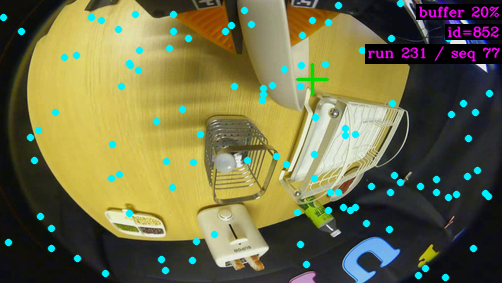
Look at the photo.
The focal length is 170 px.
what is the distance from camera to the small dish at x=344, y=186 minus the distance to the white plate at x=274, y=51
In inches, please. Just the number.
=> 21.0
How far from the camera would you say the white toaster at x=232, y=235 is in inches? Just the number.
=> 11.7
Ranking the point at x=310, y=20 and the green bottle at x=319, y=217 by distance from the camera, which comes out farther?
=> green bottle at x=319, y=217
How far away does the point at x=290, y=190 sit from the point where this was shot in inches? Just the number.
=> 14.4
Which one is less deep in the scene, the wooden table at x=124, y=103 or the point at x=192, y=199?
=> wooden table at x=124, y=103
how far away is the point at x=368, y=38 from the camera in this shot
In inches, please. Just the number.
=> 10.2
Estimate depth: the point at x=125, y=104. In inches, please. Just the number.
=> 7.1
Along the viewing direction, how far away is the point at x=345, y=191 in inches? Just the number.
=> 26.1
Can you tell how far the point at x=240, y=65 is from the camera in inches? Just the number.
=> 8.4
